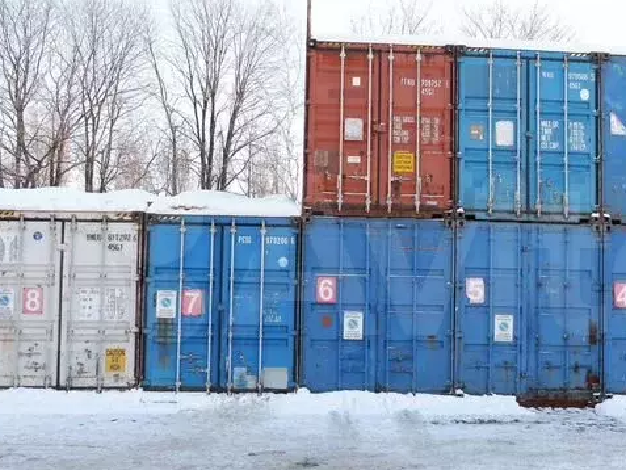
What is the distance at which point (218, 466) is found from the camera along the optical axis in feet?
22.4

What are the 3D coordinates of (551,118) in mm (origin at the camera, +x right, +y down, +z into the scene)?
(4511, -2197, 10979)

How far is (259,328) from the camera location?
35.3 feet

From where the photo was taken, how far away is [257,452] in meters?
7.45

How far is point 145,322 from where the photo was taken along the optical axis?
10.9 metres

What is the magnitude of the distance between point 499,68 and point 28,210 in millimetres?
9037

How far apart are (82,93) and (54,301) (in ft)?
62.7

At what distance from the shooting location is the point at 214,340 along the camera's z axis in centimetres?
1082

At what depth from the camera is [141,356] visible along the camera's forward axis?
10.9m

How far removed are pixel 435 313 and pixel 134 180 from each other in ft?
68.8

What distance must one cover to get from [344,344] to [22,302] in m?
5.79

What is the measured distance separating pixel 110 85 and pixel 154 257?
64.0ft

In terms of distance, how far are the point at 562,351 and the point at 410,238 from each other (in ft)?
11.4

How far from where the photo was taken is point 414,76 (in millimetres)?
11241

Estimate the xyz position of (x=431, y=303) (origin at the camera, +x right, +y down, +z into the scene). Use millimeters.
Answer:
(2149, 1252, 10612)

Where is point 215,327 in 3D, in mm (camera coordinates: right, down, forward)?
(-1733, 1674, 10857)

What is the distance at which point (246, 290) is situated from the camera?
10.9 m

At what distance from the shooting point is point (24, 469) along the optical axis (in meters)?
6.85
